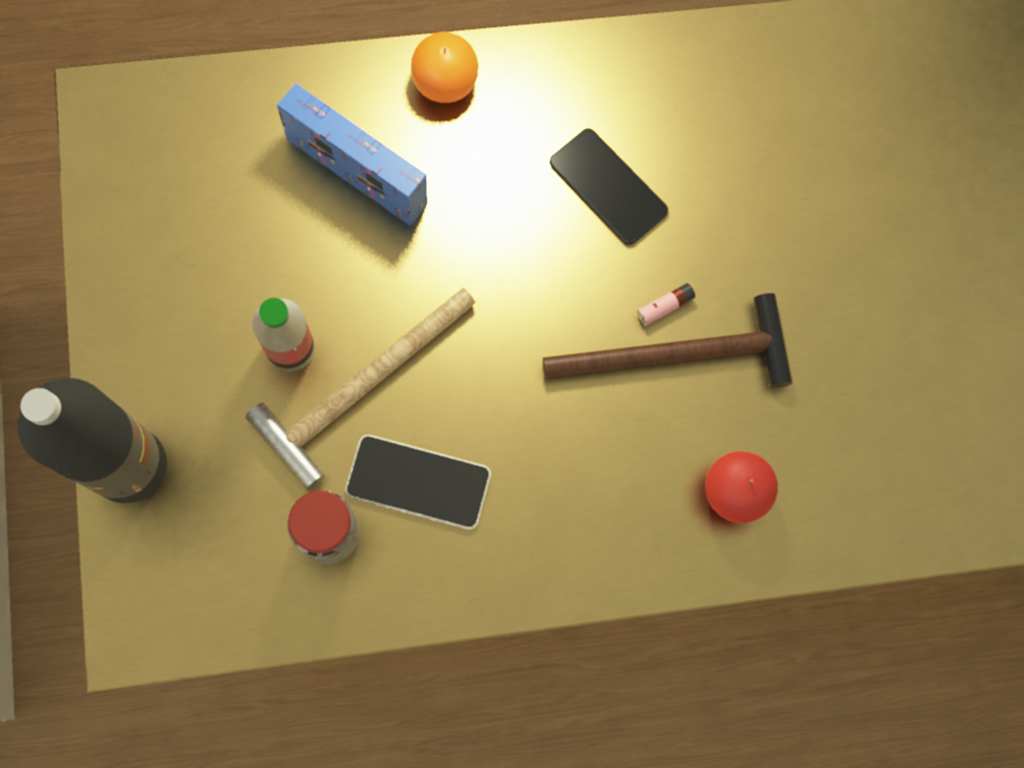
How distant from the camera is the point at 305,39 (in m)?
2.187

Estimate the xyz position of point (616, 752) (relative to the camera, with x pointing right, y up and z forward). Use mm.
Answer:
(167, -590, 1923)

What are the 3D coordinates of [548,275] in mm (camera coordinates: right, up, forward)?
(44, 130, 1445)

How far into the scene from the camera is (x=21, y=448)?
198.4 cm

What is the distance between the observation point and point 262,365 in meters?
1.399

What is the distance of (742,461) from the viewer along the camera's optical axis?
4.377 feet

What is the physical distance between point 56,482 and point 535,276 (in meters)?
0.984

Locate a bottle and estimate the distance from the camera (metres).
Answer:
[284, 334], 1.287 metres

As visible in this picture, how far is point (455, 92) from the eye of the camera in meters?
1.442

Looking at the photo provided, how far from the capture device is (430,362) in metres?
1.412

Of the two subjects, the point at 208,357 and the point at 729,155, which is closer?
the point at 208,357

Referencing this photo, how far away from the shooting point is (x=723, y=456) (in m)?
1.357

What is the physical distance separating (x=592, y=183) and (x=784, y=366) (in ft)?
1.051

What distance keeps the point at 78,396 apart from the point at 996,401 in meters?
1.034

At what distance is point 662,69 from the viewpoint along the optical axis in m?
1.518

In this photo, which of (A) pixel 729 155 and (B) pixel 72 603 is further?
(B) pixel 72 603

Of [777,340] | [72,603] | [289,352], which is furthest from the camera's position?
[72,603]

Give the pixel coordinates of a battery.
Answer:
(666, 304)

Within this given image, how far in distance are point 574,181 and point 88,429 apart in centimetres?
65.4
